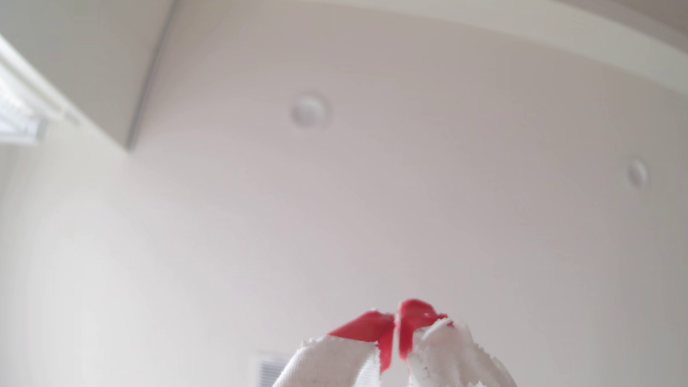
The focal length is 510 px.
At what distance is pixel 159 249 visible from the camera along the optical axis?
93.8 centimetres

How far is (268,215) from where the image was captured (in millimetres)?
950

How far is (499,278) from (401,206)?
0.235m

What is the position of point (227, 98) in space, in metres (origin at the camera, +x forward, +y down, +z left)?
(1.000, -0.198, 0.239)

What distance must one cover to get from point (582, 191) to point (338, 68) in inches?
22.50

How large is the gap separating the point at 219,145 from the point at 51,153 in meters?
0.437

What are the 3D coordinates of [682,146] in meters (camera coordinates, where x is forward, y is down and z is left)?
(0.983, -0.130, -0.841)

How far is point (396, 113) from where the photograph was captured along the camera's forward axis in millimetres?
992

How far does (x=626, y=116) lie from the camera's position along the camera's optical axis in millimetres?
996

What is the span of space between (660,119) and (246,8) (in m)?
1.021

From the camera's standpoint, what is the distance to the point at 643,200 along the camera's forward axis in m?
0.948

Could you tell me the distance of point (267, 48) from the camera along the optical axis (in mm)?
1024

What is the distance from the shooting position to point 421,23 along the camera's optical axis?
1.038 metres

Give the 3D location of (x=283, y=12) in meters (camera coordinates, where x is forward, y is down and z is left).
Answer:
(1.044, -0.402, 0.134)

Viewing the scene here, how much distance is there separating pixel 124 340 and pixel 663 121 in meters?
1.327

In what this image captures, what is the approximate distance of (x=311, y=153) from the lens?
97.5 centimetres

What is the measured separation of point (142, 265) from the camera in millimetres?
931

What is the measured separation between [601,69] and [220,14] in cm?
89.7
